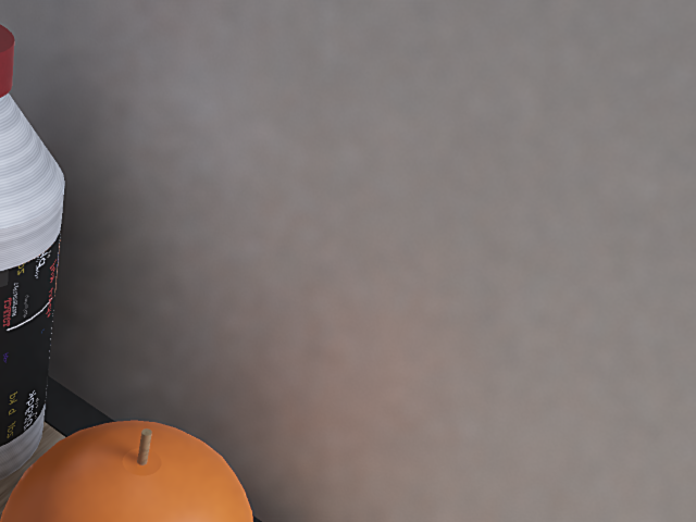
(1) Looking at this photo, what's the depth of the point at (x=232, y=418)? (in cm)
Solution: 31.9 cm
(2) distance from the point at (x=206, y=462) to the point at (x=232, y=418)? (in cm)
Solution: 5.5 cm
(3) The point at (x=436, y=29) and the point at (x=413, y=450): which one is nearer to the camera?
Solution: The point at (x=436, y=29)
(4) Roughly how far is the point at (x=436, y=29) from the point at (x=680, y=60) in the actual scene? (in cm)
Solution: 5.7 cm
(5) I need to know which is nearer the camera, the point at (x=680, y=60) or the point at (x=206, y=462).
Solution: The point at (x=680, y=60)
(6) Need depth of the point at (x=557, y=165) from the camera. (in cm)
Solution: 22.9 cm
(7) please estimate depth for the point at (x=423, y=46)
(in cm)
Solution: 23.7 cm
